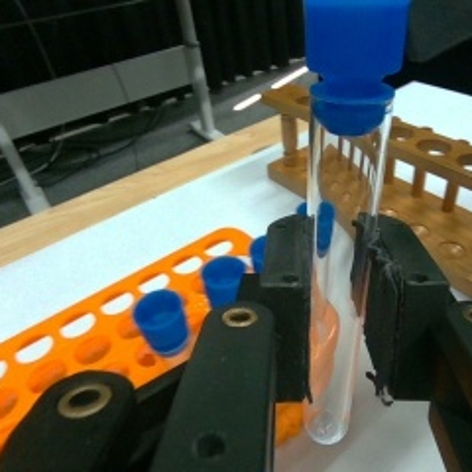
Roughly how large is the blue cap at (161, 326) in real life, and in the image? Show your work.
True span ≈ 2.2 cm
Edges: (154, 291), (168, 354)
Span in pixels = √((168 − 154)² + (354 − 291)²) = 65 px
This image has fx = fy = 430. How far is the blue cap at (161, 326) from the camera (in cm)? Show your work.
Distance = focal length × true span / span in pixels = 430 × 2.2 / 65 = 14.6 cm
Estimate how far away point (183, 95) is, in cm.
226.0
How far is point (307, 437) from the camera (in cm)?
21.9
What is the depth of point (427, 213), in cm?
33.7
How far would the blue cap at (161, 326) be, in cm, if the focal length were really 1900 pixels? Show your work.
Distance = focal length × true span / span in pixels = 1900 × 2.2 / 65 = 64.3 cm
